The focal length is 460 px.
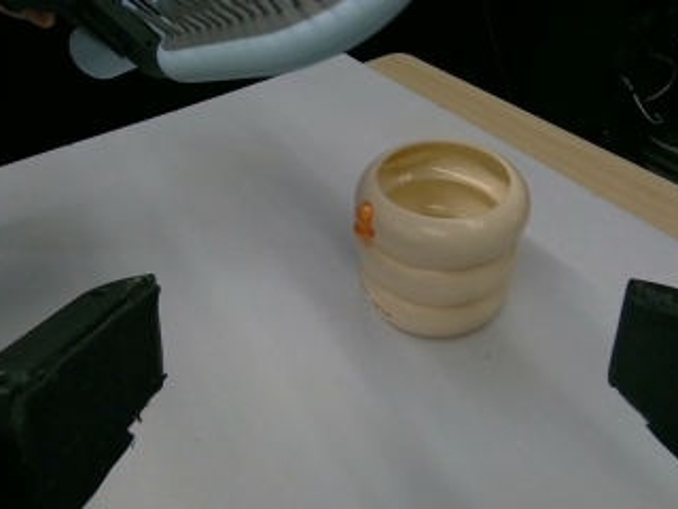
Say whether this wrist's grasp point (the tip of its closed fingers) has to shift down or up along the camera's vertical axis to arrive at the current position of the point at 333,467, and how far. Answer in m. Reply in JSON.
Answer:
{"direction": "down", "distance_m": 0.111}

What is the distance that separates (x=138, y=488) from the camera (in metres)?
0.253

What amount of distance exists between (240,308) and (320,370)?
8.1 centimetres

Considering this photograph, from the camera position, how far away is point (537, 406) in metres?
0.270

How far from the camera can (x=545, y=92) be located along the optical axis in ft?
4.555

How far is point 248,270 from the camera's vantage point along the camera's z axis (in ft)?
1.199

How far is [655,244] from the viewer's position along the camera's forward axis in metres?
0.352

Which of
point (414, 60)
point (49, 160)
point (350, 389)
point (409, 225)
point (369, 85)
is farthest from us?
point (414, 60)

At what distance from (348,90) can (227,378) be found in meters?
0.401

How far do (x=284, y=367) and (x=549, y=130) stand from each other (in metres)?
0.406

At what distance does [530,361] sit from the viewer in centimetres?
29.1

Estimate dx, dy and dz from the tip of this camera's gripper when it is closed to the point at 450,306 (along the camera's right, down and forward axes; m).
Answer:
(0.059, 0.025, 0.169)

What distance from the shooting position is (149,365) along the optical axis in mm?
82

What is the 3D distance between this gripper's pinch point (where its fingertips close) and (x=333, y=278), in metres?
0.240

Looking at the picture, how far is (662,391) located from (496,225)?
6.78 inches

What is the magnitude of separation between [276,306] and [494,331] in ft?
0.502

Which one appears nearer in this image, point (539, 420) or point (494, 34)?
point (539, 420)

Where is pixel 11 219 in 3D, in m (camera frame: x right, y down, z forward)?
(-0.309, -0.033, 0.432)

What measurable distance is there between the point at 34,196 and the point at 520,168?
0.475 meters

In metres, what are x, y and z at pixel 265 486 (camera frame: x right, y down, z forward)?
(-0.040, 0.126, 0.249)

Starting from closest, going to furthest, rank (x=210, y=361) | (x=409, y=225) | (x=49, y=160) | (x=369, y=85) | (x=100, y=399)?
(x=100, y=399)
(x=409, y=225)
(x=210, y=361)
(x=49, y=160)
(x=369, y=85)

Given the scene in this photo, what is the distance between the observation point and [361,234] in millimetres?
267

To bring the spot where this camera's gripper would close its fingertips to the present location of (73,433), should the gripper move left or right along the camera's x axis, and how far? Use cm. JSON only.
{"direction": "left", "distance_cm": 4.5}

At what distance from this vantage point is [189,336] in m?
0.324

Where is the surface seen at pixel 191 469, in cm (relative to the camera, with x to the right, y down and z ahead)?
(-8.3, 12.1, 25.9)

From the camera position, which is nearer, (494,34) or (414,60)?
(414,60)

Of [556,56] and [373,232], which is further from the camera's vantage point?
[556,56]
